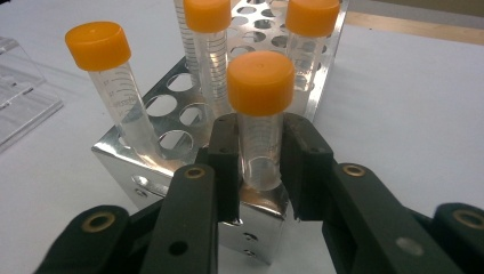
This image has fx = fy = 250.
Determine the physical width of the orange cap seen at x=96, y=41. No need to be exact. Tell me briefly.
roughly 20 millimetres
